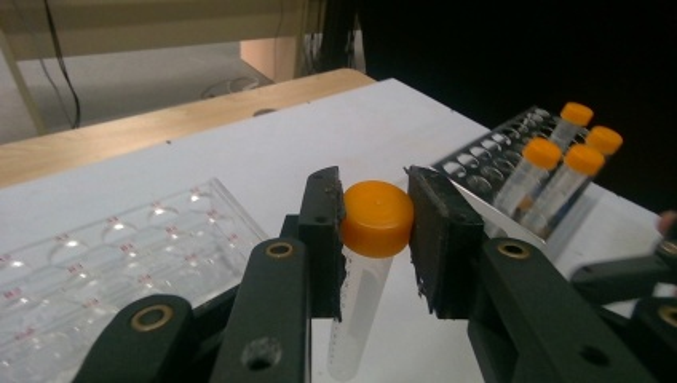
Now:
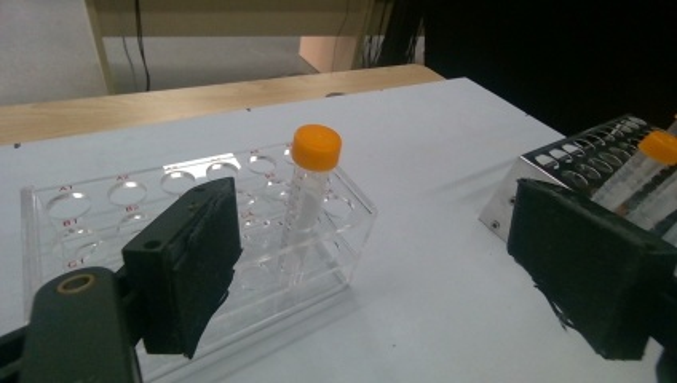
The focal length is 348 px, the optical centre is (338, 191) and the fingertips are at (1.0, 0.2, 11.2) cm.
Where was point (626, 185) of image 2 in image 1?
[521, 188]
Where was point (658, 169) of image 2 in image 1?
[541, 173]
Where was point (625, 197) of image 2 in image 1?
[520, 198]
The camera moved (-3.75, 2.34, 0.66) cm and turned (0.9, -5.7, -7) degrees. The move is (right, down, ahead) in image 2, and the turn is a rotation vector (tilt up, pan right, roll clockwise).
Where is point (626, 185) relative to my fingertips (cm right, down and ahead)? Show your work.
Match in image 1: (521, 188)
Lens distortion: small
With the camera's turn undone = (521, 188) rotated by (-0.9, 5.7, 7) degrees = (566, 219)
Shift in x = 566 - 626 = -60 px
Pixels from centre = 566 - 338 = 228 px
Depth = (focal length * move right - pixels from centre * move ahead) / shift = (348 * (-3.75) - 228 * 0.66) / (-60) = (-1305 - 150.48) / (-60) = -1455.48 / (-60) = 24.3 cm
Right of the camera ~ 20.4 cm
Down from the camera ~ -0.4 cm
From the fingertips = (right, down, depth) - fingertips = (20.4, -0.4, 24.3) - (1.0, 0.2, 11.2) = (19.4, -0.6, 13.1) cm
Would closing now pinch that exact spot? no
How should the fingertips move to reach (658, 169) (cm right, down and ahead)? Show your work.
Match in image 1: (541, 173)
Lens distortion: small
With the camera's turn undone = (541, 173) rotated by (-0.9, 5.7, 7) degrees = (591, 206)
Shift in x = 591 - 658 = -67 px
Pixels from centre = 591 - 338 = 253 px
Depth = (focal length * move right - pixels from centre * move ahead) / shift = (348 * (-3.75) - 253 * 0.66) / (-67) = (-1305 - 166.98) / (-67) = -1471.98 / (-67) = 22.0 cm
Right of the camera ~ 20.5 cm
Down from the camera ~ -1.4 cm
From the fingertips = (right, down, depth) - fingertips = (20.5, -1.4, 22.0) - (1.0, 0.2, 11.2) = (19.5, -1.6, 10.8) cm
Would closing now pinch that exact spot? no
